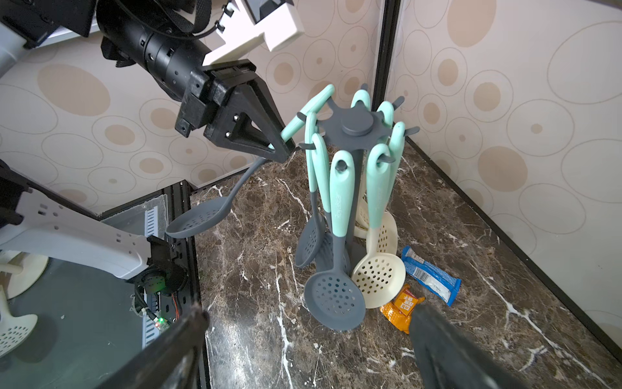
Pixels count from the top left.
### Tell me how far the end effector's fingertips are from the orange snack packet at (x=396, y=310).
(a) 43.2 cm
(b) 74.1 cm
a

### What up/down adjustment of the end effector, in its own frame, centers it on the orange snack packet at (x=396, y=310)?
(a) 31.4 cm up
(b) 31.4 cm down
b

